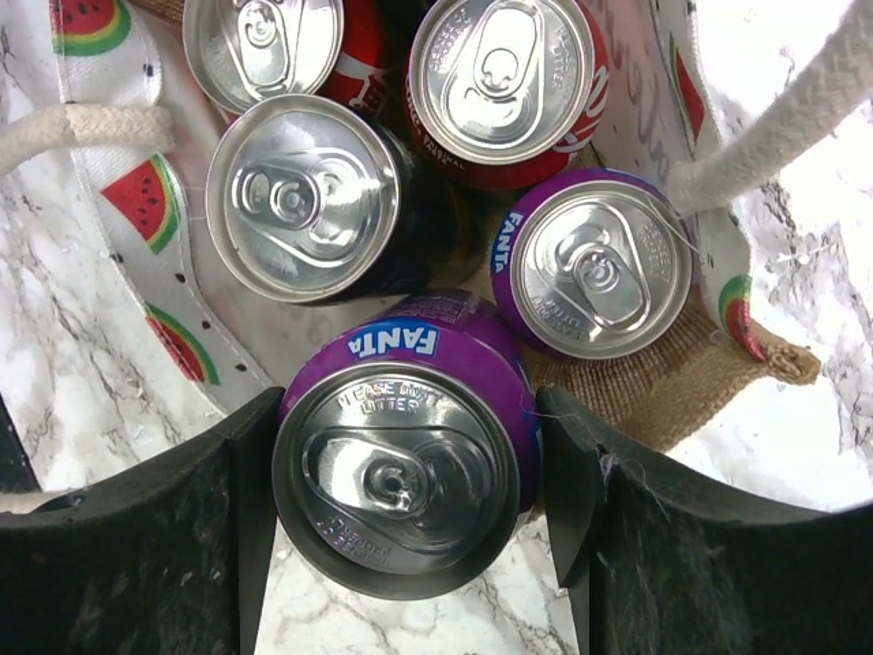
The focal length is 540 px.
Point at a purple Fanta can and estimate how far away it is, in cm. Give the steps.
Pixel: (407, 460)
Edges: (361, 326), (452, 588)
Size in the image = sqrt((452 - 361)^2 + (588 - 326)^2) = 277 px
True size ≈ 6.0 cm
Distance from the camera = focal length * true size / size in the image = 540 * 6.0 / 277 = 11.7 cm
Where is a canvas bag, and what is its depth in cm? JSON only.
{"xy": [662, 392], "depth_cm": 14.3}
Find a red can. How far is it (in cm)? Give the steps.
Pixel: (508, 81)
Edges: (405, 94), (606, 94)
Size in the image = 606 - 405 = 201 px
True size ≈ 6.0 cm
Distance from the camera = focal length * true size / size in the image = 540 * 6.0 / 201 = 16.1 cm
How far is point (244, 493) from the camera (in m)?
0.102
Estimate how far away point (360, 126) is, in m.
0.135
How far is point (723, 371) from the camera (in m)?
0.129
